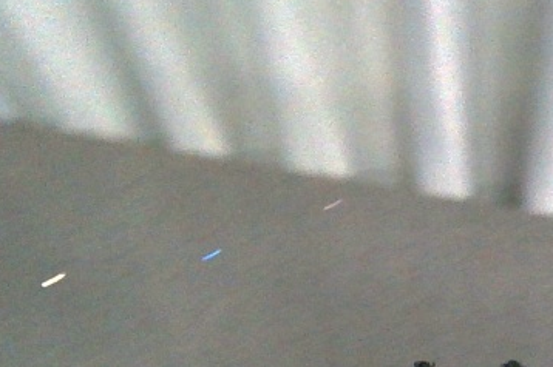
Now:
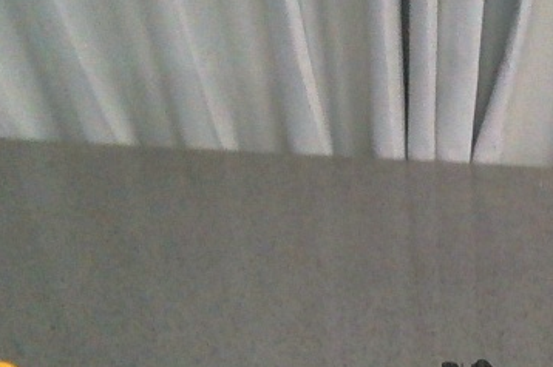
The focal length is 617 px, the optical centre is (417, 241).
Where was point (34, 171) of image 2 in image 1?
[114, 194]
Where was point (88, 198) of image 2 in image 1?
[173, 246]
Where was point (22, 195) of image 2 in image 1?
[99, 233]
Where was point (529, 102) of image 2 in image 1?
out of view
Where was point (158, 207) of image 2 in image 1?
[253, 271]
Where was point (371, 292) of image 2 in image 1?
out of view
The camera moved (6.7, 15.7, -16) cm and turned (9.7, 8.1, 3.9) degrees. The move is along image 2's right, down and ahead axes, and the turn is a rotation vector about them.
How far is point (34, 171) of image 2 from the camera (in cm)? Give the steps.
Same point in image 1: (114, 194)
Lens distortion: small
Corrected for the turn = (114, 194) rotated by (-9.7, -8.1, -3.9) degrees = (-4, 325)
Parallax in y = 325 - 171 = 154 px
Pixels from centre = 325 - 241 = 84 px
Depth = (focal length · move down - pixels from centre · move ahead) / parallax = (617 · 15.7 - 84 · (-16)) / 154 = (9686.9 - (-1344)) / 154 = 11030.9 / 154 = 71.6 cm
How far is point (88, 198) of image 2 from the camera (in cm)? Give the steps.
Same point in image 1: (173, 246)
Lens distortion: small
Corrected for the turn = (173, 246) rotated by (-9.7, -8.1, -3.9) degrees = (64, 377)
Parallax in y = 377 - 198 = 179 px
Pixels from centre = 377 - 241 = 136 px
Depth = (focal length · move down - pixels from centre · move ahead) / parallax = (617 · 15.7 - 136 · (-16)) / 179 = (9686.9 - (-2176)) / 179 = 11862.9 / 179 = 66.3 cm
